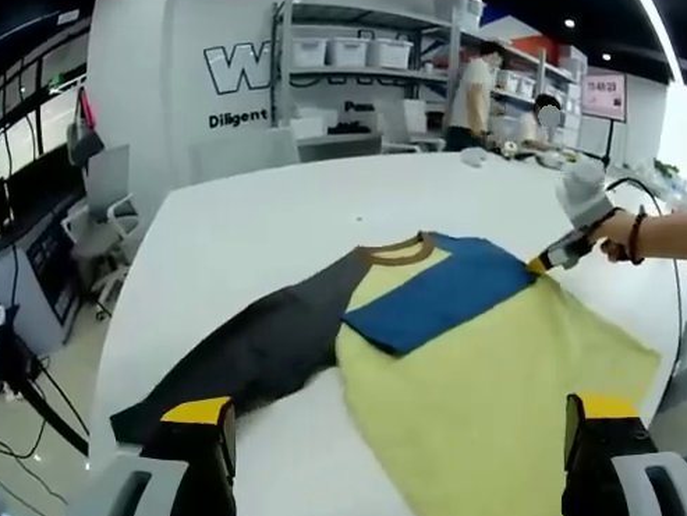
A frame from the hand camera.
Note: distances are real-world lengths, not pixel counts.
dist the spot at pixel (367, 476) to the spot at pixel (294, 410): 8.9 cm.
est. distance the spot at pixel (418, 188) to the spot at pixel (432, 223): 23.6 cm.
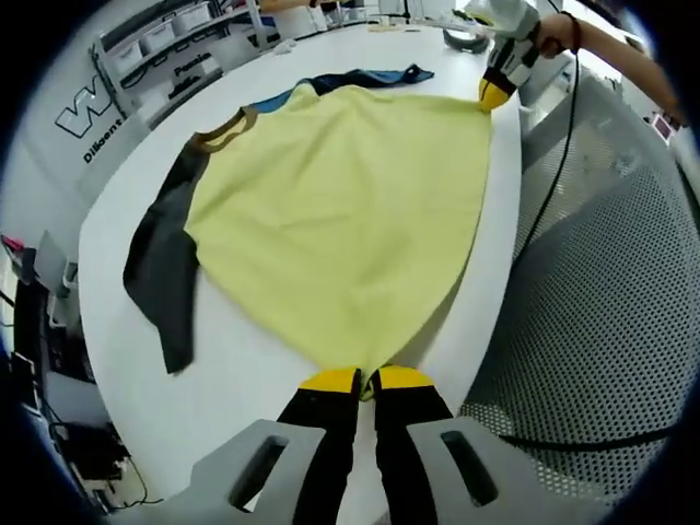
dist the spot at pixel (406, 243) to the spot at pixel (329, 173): 11.1 cm.
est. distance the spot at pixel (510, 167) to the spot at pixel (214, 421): 39.0 cm.
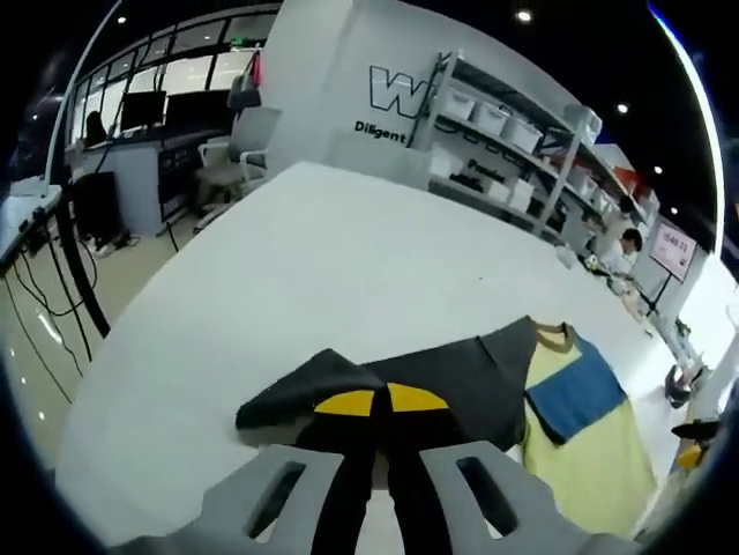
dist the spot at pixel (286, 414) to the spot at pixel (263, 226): 30.7 cm.
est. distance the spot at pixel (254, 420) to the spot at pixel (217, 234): 28.5 cm.
